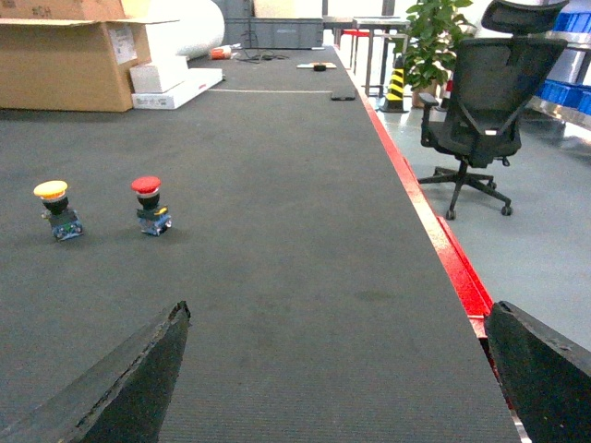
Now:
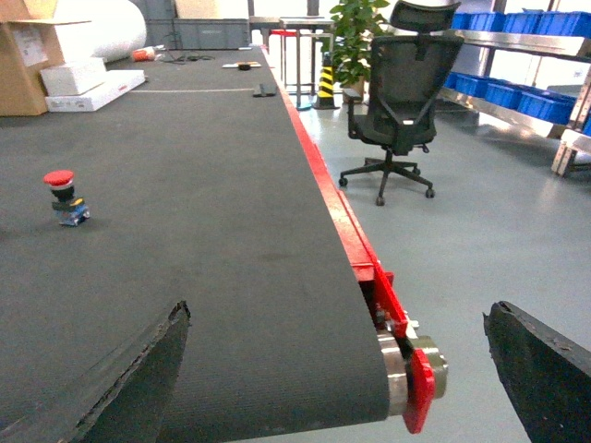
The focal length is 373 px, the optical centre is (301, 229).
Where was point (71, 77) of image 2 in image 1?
[156, 75]
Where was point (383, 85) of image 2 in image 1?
[466, 91]
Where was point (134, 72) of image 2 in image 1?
[213, 71]
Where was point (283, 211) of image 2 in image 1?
[376, 237]
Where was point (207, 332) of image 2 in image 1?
[302, 388]
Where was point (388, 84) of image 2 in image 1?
[472, 90]
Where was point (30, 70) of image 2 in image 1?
[121, 68]
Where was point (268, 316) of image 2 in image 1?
[373, 375]
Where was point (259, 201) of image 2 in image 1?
[349, 222]
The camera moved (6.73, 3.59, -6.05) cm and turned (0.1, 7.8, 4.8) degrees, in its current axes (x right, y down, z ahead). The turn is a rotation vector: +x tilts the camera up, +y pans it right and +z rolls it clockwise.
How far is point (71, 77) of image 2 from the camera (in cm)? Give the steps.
In image 1: (156, 75)
Lens distortion: small
With the camera's turn undone = (156, 75) rotated by (-0.1, -7.8, -4.8) degrees = (80, 81)
Shift in x = 80 − 71 = 9 px, too small to triangulate
Estimated depth ≈ 113.5 cm
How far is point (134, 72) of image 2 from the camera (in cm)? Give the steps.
In image 1: (213, 71)
Lens distortion: small
With the camera's turn undone = (213, 71) rotated by (-0.1, -7.8, -4.8) degrees = (144, 75)
Shift in x = 144 − 134 = 10 px
Pixels from centre = 144 − 301 = -157 px
Depth = (focal length × move right − pixels from centre × move ahead) ÷ shift = (373 × 6.73 − (-157) × (-6.05)) ÷ 10 = (2510.29 − 949.85) ÷ 10 = 1560.44 ÷ 10 = 156.0 cm
